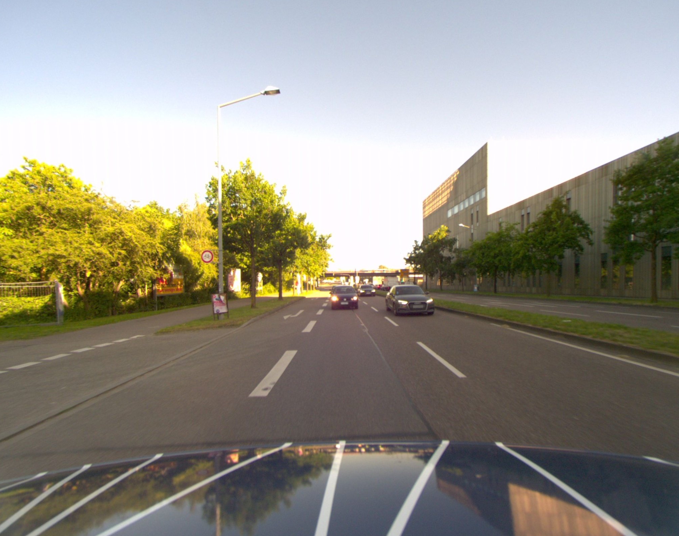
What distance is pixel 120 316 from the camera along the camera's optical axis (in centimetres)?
1785

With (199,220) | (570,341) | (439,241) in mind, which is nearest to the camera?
(570,341)

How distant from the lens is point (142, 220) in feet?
62.6

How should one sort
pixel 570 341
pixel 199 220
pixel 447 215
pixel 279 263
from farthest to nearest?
pixel 447 215
pixel 199 220
pixel 279 263
pixel 570 341

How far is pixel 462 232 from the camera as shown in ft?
218

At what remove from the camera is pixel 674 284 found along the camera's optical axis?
971 inches

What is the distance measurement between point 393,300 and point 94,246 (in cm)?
1517

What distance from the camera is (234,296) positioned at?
116 ft

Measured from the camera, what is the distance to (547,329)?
8.09m

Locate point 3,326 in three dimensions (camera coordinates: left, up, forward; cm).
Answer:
(1471, -259, 1338)

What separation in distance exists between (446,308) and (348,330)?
22.5 feet

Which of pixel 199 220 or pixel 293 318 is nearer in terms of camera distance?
pixel 293 318

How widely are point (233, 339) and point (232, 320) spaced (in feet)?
15.9

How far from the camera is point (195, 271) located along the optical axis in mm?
26918

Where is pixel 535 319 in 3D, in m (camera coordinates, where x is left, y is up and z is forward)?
(-6.44, -1.73, 9.88)

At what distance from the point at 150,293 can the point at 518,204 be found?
48847 mm

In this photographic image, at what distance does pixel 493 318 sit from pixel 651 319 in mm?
7117

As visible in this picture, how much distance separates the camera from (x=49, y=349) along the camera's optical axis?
854cm

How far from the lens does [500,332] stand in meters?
9.08

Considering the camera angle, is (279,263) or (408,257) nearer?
(279,263)

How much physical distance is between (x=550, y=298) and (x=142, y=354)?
31.4 meters

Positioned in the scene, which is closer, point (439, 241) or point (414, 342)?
point (414, 342)

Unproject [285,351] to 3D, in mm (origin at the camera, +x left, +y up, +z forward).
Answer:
(1391, -2138, 7675)
